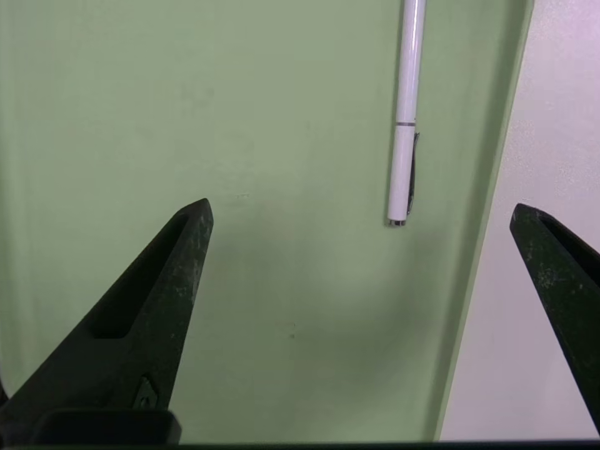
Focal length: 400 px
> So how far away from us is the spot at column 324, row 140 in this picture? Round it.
0.19 metres
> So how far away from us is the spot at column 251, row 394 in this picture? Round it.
0.24 metres
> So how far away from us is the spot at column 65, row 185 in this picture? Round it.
0.24 metres
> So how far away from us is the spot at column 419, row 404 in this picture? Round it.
0.21 metres
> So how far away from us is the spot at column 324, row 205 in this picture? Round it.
0.20 metres
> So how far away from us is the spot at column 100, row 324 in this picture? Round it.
0.08 metres
